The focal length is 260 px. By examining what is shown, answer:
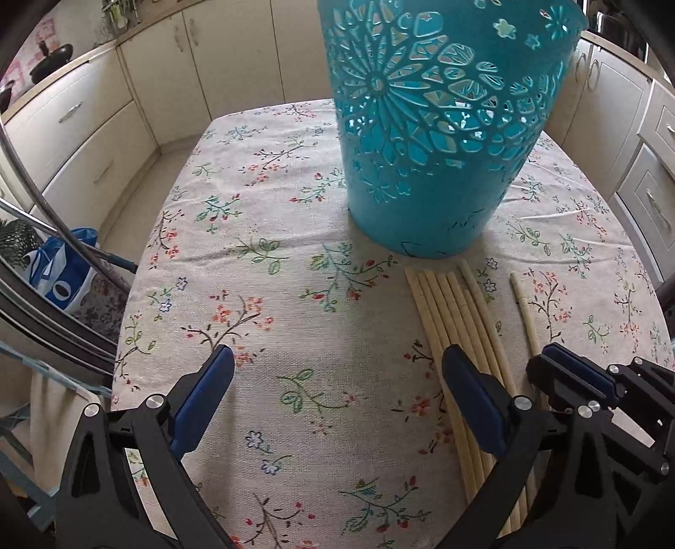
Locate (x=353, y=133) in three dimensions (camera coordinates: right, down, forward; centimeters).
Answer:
(0.8, -6.5, 10.8)

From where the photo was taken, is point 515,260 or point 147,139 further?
point 147,139

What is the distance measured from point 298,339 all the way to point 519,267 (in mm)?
151

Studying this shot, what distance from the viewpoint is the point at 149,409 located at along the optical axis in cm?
5.8

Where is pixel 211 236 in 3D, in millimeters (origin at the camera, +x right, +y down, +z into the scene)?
(-87, -27, 167)

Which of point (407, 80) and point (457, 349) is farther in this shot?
point (457, 349)

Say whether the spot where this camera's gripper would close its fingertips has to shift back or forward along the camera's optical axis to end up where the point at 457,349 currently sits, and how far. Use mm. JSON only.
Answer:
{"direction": "back", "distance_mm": 30}

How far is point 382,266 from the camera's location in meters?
0.151

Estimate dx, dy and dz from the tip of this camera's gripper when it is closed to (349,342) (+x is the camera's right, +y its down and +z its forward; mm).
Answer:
(7, -1, -4)

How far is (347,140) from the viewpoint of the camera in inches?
4.56

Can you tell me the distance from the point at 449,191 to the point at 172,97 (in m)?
1.334

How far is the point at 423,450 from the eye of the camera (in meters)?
0.095

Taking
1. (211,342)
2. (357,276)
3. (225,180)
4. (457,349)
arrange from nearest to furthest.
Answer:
(457,349), (211,342), (357,276), (225,180)

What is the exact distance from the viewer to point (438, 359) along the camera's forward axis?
11.9 cm

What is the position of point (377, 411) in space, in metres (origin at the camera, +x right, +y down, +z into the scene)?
(0.019, 0.063, 0.107)

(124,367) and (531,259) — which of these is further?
(531,259)

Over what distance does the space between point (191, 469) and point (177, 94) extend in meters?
1.345

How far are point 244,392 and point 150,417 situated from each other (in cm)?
6.0

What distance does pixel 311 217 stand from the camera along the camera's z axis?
173 mm

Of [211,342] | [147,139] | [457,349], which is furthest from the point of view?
[147,139]

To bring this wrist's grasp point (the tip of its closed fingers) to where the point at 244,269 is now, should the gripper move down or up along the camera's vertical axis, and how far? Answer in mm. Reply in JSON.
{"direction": "up", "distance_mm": 38}

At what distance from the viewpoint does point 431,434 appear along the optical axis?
0.099 metres

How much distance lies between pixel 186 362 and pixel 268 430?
59 millimetres

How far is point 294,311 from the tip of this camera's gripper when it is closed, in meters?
0.027

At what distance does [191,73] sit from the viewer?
0.737 m

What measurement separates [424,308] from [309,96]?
112.2 centimetres

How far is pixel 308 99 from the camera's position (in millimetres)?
938
